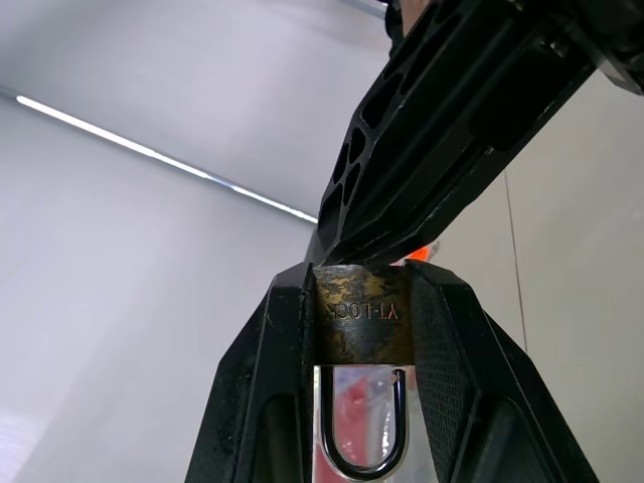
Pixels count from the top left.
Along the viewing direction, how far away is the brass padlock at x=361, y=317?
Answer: roughly 94 mm
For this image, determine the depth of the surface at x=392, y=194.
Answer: roughly 91 mm
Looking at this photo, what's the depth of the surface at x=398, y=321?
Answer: roughly 93 mm
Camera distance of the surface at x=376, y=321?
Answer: roughly 93 mm
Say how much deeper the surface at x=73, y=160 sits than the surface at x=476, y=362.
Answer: roughly 827 mm
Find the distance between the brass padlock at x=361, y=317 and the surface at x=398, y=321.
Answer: roughly 9 mm
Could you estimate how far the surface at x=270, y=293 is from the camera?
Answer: roughly 79 mm
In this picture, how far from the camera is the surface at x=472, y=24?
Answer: roughly 73 mm
